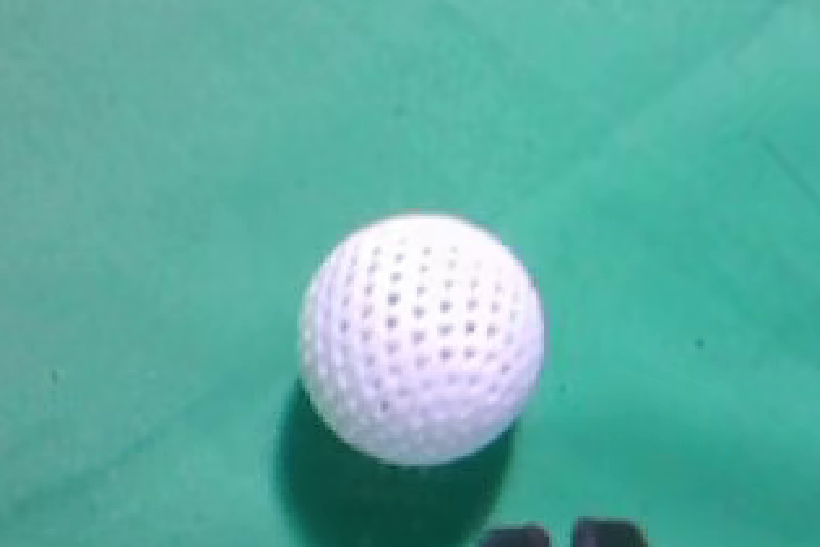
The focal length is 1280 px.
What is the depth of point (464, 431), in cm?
19.7
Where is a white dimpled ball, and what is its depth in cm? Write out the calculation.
Location: (420, 313)
Edges: (423, 214), (423, 464)
Span in pixels = 464 − 214 = 250 px
Real span ≈ 3.9 cm
Distance from the camera = focal length × real span / span in pixels = 1280 × 3.9 / 250 = 20.0 cm
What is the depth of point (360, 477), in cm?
23.0
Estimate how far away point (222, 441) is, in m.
0.23
